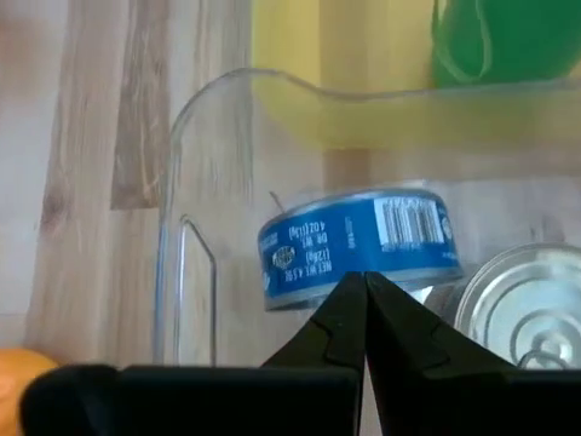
Tell me how far into the scene the surface at [547, 114] sits, measured from the camera.
A. 6.4 centimetres B. 3.5 centimetres C. 21.6 centimetres D. 11.8 centimetres
C. 21.6 centimetres
hey which is further back, the surface at [187, 70] or the surface at [467, 354]
A. the surface at [187, 70] B. the surface at [467, 354]
A. the surface at [187, 70]
Tell which is farther away: the surface at [118, 265] or the surface at [418, 308].
A. the surface at [418, 308] B. the surface at [118, 265]
B. the surface at [118, 265]
How far does the camera sit from the surface at [226, 121]?
A. 24.9 centimetres B. 12.4 centimetres
A. 24.9 centimetres
From this vantage point, how far off is the surface at [53, 333]?
A. 23.5 centimetres B. 45.8 centimetres
A. 23.5 centimetres
How far are the surface at [547, 114] and the surface at [226, 121] from each other?
A. 29.0 centimetres B. 66.2 centimetres C. 43.8 centimetres D. 19.2 centimetres
D. 19.2 centimetres
What distance is there between the surface at [118, 265] and the surface at [467, 354]?
A. 48.1 centimetres B. 22.1 centimetres
B. 22.1 centimetres
